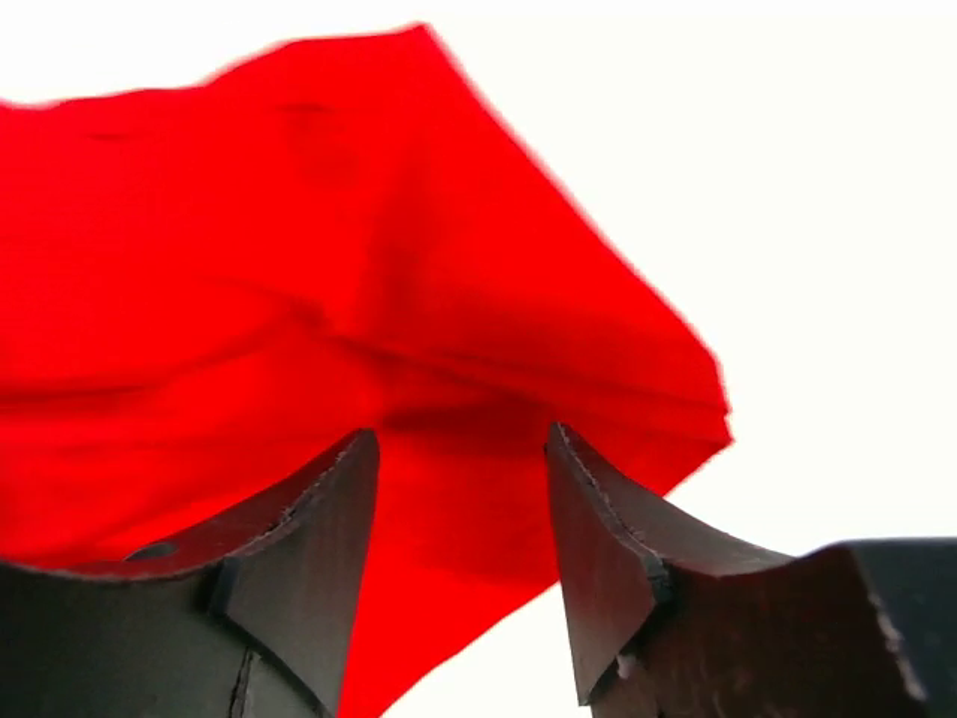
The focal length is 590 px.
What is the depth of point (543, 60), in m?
0.144
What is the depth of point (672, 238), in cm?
15.1
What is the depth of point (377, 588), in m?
0.179
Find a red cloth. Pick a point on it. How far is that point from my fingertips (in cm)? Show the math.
Where the fingertips would meet: pixel (460, 439), depth ≈ 14.9 cm
Red cloth: pixel (304, 247), depth ≈ 15.9 cm
Forward = object depth - fingertip depth = 15.9 - 14.9 = 1.0 cm
Right of the fingertips ≈ -4.3 cm
Down from the fingertips ≈ -5.0 cm
Distance = sqrt(forward^2 + right^2 + down^2) = sqrt(1.0^2 + (-4.3)^2 + (-5.0)^2) = 6.7 cm
